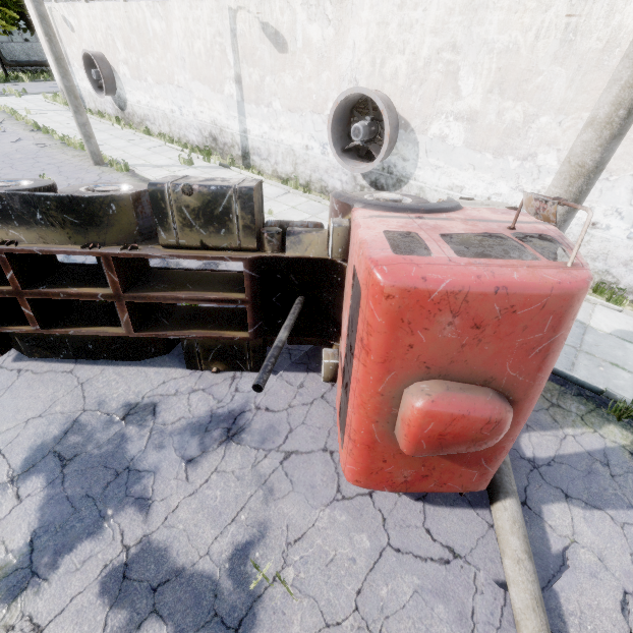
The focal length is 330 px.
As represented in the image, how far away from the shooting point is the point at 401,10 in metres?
8.08

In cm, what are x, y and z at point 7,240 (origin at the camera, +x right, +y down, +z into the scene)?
(-434, -106, 460)

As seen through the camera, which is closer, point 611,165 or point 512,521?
point 512,521

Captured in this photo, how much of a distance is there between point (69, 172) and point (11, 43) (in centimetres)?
4034

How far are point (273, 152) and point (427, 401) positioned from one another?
42.5 ft

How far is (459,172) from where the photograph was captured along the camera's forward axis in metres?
8.94

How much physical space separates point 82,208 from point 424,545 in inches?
243

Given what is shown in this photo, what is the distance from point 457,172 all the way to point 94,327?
30.5 ft

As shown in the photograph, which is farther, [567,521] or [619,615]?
[567,521]

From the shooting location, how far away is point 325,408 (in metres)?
5.31

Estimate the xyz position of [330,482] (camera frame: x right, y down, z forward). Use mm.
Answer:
(188, 2270, 4422)

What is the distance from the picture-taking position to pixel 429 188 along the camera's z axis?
9.68 meters

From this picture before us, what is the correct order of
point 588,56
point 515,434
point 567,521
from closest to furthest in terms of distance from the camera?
1. point 515,434
2. point 567,521
3. point 588,56

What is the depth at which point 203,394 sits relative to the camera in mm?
5435

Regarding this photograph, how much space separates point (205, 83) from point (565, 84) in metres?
13.1

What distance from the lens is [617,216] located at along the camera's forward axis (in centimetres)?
724

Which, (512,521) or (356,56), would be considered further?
(356,56)

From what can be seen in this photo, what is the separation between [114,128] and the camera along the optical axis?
1921 cm

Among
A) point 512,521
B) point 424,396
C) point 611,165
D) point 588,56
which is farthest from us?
point 611,165

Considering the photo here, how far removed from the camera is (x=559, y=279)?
8.20ft

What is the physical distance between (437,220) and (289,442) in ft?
11.9

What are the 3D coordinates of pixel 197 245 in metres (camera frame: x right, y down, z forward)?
(-1.69, -1.00, 4.65)

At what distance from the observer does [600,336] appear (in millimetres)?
6872
